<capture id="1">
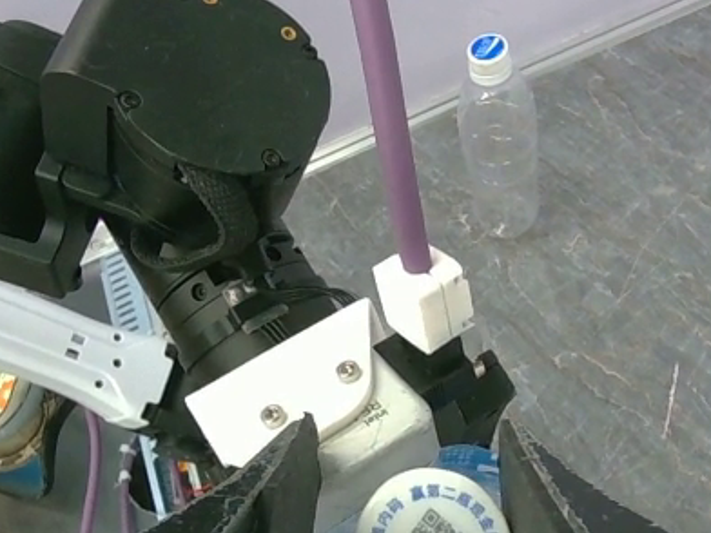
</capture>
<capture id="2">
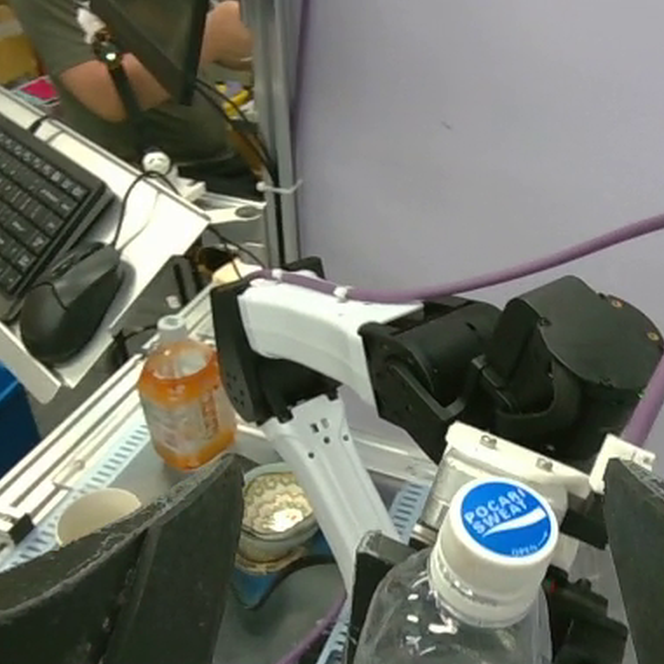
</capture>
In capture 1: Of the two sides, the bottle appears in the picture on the right.
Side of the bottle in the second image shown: right.
